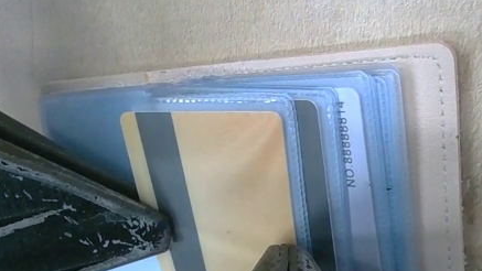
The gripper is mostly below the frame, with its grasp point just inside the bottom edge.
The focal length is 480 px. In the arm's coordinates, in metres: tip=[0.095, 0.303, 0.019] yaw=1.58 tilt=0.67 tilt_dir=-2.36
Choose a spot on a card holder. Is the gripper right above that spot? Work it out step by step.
Card holder: pixel (431, 183)
Where the gripper would land: (312, 243)
Gap right in the picture ≈ 0.038 m
Gap up in the picture ≈ 0.029 m
Picture right, in the arm's axes = (cos(yaw), sin(yaw)) = (cos(1.58), sin(1.58)) = (-0.009, 1.000)
Picture up, in the arm's axes = (-sin(yaw), cos(yaw)) = (-1.000, -0.009)
Move = gap right × picture right + gap up × picture up = 0.038 × (-0.009, 1.000) + 0.029 × (-1.000, -0.009) = (-0.029, 0.038) m
Target = tip + move = (0.095, 0.303) + (-0.029, 0.038) = (0.066, 0.341) m
Distance to move = √((-0.029)² + 0.038²) = 0.048 m
Lined up (within 0.02 m)? 0.048 ≥ 0.02, so no
